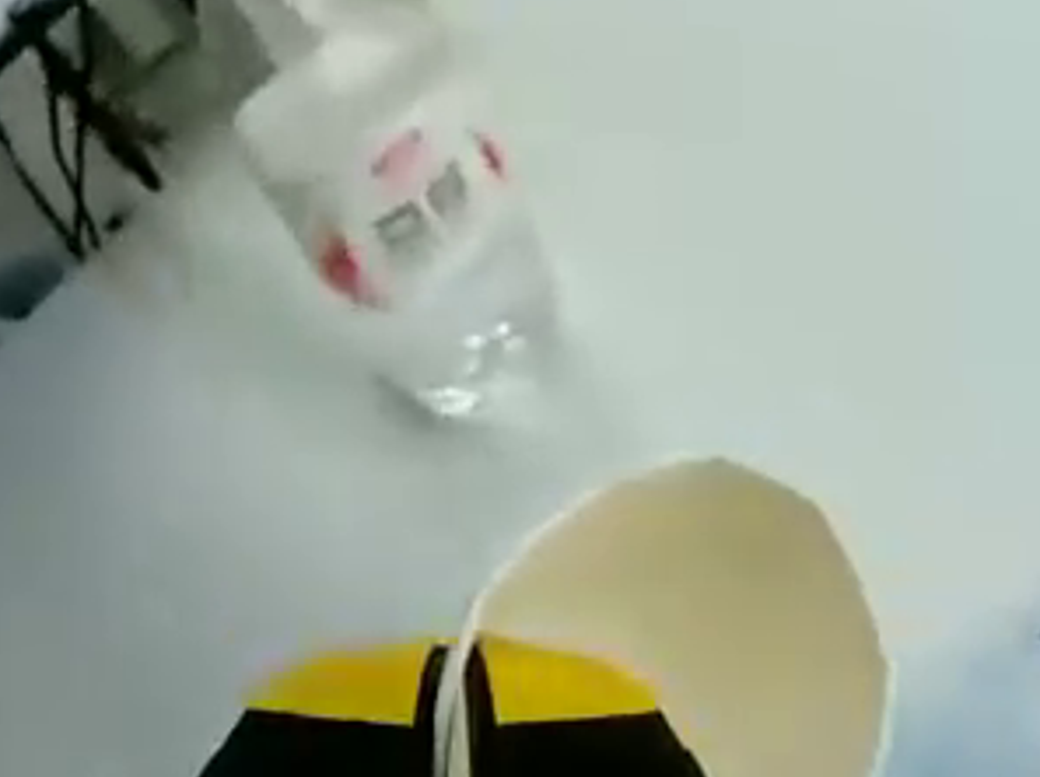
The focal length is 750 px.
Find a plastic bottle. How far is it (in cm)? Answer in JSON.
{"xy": [369, 138], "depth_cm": 15.3}
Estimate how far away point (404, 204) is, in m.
0.17
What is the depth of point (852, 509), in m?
0.17
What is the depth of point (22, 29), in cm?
29.9
